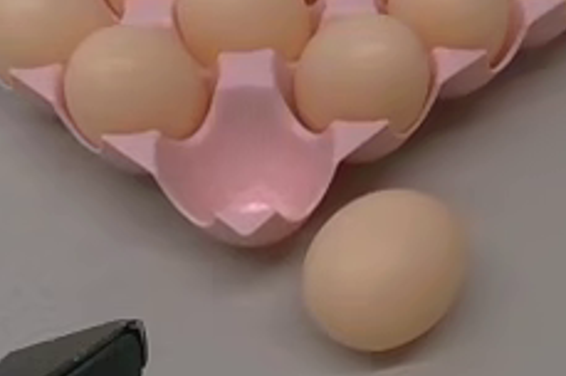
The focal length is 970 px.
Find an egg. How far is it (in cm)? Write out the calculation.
Position in the image: (389, 258)
Edge pixels: (315, 322), (453, 218)
Apparent size = sqrt((453 - 315)**2 + (322 - 218)**2) = 173 px
True size ~ 4.5 cm
Distance from the camera = focal length * true size / apparent size = 970 * 4.5 / 173 = 25.2 cm
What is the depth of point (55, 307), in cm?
26.1
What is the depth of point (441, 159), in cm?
31.2
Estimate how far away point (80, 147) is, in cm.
30.8
